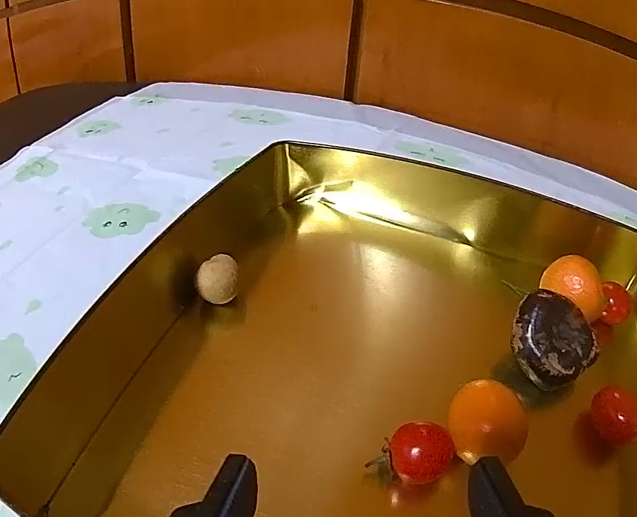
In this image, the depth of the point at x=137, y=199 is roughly 358 millimeters.
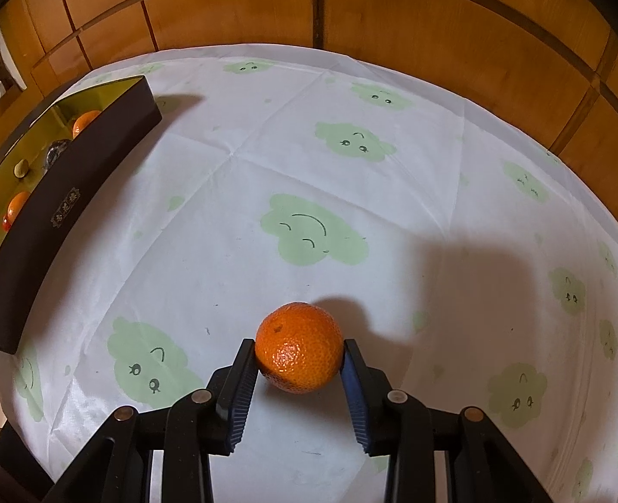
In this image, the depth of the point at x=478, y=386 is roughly 118 millimeters.
